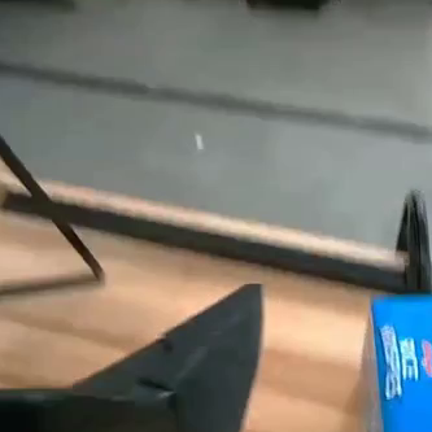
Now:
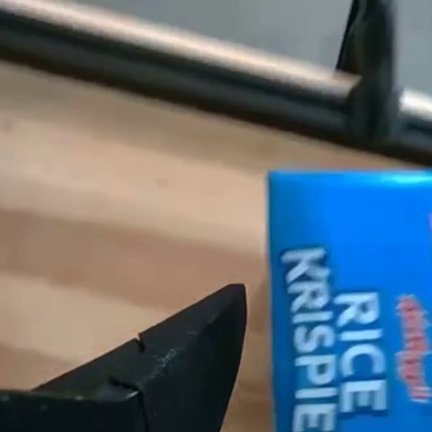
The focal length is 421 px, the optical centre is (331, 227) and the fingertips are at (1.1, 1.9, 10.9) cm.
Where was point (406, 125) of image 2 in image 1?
out of view
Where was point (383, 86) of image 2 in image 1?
[422, 258]
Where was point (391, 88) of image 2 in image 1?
[428, 262]
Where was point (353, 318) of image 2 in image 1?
[405, 347]
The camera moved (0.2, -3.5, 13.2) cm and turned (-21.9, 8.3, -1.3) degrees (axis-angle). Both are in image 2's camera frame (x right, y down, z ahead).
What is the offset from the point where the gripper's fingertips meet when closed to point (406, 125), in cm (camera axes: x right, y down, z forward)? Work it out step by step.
Match in image 1: out of view, so can't triangulate
Depth by eye ≈ 20.4 cm
Right of the camera = (x − centre x) × depth / focal length = (406 − 331) × 20.4 / 421 = 3.6 cm
Down from the camera = (y − centre y) × depth / focal length = (125 − 227) × 20.4 / 421 = -4.9 cm
Offset = (right, down, depth) − fingertips = (3.6, -4.9, 20.4) − (1.1, 1.9, 10.9) = (2.5, -6.8, 9.5) cm
Between the fingers? no
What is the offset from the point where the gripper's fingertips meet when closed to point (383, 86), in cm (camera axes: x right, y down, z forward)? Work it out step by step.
Match in image 1: (422, 258)
Lens distortion: small, but the shift is too small to rely on once the turn is undone
Depth by eye ≈ 18.8 cm
Right of the camera = (x − centre x) × depth / focal length = (383 − 331) × 18.8 / 421 = 2.3 cm
Down from the camera = (y − centre y) × depth / focal length = (86 − 227) × 18.8 / 421 = -6.3 cm
Offset = (right, down, depth) − fingertips = (2.3, -6.3, 18.8) − (1.1, 1.9, 10.9) = (1.2, -8.2, 7.9) cm
Between the fingers? no
